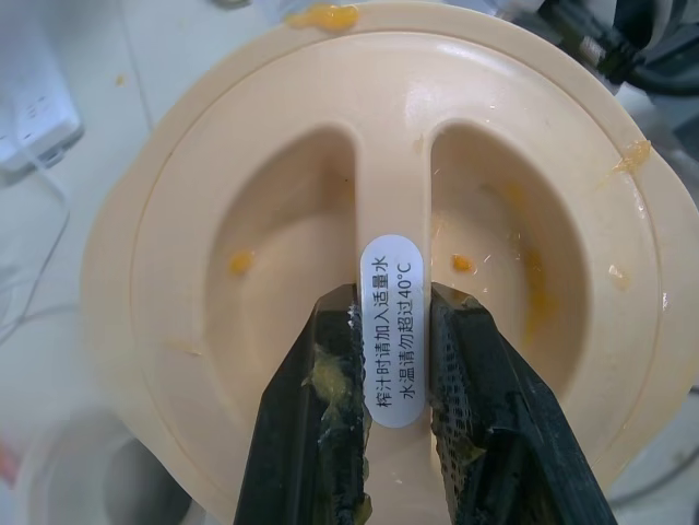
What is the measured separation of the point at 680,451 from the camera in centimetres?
25.8

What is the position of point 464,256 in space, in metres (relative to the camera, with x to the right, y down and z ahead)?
(0.031, -0.002, 0.112)

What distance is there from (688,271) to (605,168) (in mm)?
31

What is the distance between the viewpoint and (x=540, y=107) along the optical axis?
101 millimetres

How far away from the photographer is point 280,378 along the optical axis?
0.234 feet

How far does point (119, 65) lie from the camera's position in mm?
423

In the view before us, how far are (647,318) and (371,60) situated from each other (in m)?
0.09

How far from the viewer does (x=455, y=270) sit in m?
0.11

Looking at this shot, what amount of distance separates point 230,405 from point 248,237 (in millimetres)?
41

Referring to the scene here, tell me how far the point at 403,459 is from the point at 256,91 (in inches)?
3.56

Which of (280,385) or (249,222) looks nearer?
(280,385)

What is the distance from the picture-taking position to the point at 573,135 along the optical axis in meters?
0.10

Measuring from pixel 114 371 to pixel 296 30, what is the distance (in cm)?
9.2

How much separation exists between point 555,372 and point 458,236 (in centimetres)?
4.0

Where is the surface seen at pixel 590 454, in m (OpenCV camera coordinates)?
(0.057, 0.045, 0.098)

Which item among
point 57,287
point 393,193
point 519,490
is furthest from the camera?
point 57,287

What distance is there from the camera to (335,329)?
7.9 cm

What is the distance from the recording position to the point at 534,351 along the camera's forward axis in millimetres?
107

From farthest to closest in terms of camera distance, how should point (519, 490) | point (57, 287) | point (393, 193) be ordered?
1. point (57, 287)
2. point (393, 193)
3. point (519, 490)

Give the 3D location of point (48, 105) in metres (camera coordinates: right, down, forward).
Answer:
(-0.281, -0.148, 0.397)

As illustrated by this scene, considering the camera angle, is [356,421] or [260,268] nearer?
[356,421]

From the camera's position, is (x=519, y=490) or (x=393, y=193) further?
(x=393, y=193)

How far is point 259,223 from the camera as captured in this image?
4.31 inches
